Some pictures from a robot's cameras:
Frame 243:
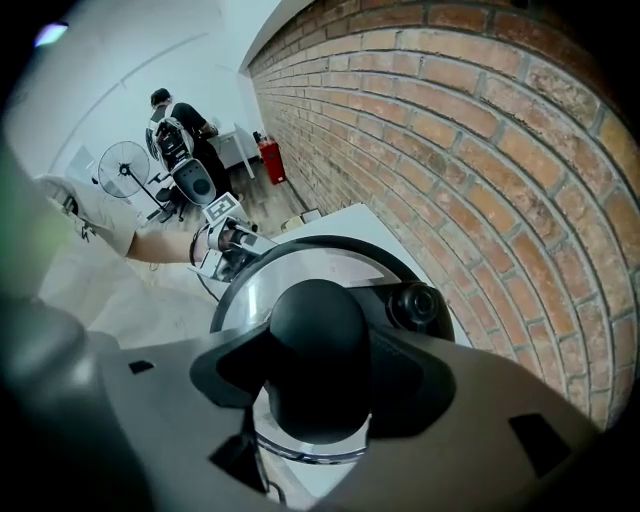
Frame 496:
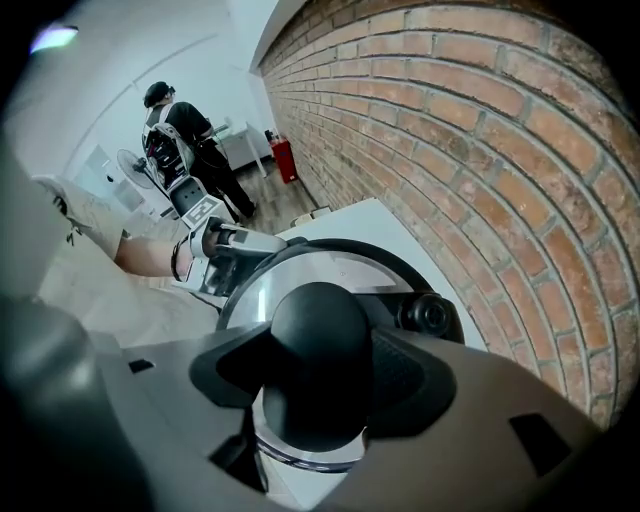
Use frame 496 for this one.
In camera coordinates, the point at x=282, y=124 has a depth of 139.9 centimeters.
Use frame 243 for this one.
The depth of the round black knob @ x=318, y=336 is 8.6 centimeters.
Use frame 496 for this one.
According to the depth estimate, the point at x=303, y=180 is 155.8 centimeters from the camera.
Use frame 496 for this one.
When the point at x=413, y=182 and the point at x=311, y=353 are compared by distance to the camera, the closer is the point at x=311, y=353.
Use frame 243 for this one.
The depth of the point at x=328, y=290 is 9.9 centimeters.
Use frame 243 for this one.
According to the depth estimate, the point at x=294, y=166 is 123.1 centimeters from the camera.
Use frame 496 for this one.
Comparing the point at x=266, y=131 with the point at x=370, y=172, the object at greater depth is the point at x=266, y=131.
